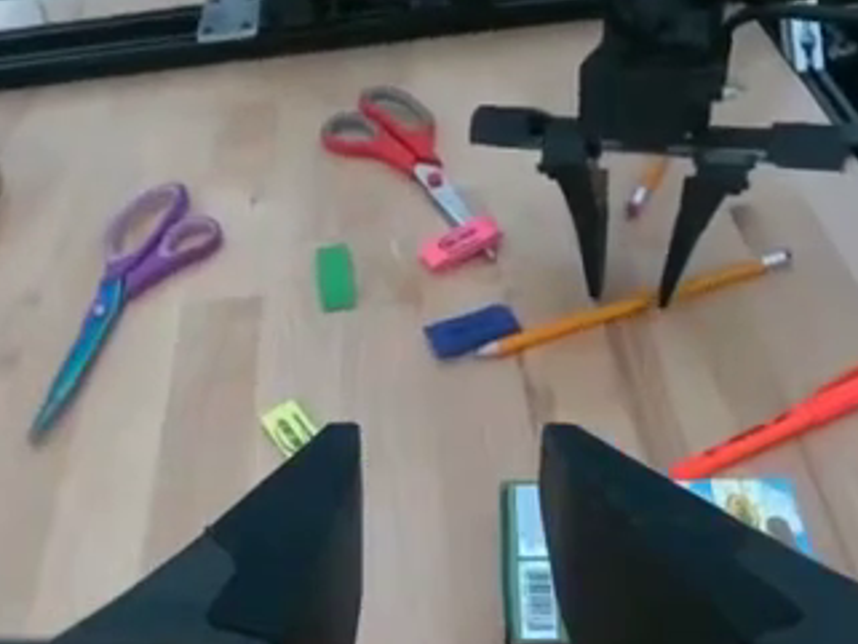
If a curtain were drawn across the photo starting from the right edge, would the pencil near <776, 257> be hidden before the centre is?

Yes.

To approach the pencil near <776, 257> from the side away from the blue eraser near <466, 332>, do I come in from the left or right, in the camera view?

Right.

